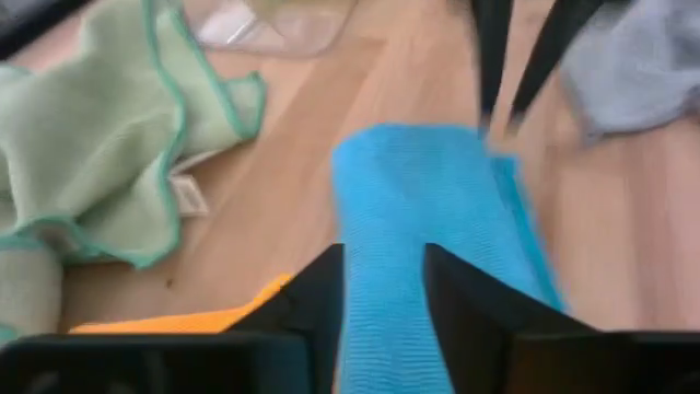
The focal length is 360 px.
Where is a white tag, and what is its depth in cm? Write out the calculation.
Position in the image: (193, 206)
Edges: (183, 175), (196, 216)
Size in the image = sqrt((196 - 183)**2 + (216 - 175)**2) = 43 px
True size ~ 2.6 cm
Depth = focal length * true size / size in the image = 360 * 2.6 / 43 = 21.8 cm
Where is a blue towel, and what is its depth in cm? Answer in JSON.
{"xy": [427, 189], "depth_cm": 19.4}
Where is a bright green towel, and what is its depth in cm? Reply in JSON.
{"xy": [129, 109], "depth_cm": 24.9}
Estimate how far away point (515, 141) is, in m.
0.237
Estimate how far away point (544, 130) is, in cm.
24.0
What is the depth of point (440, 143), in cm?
21.3
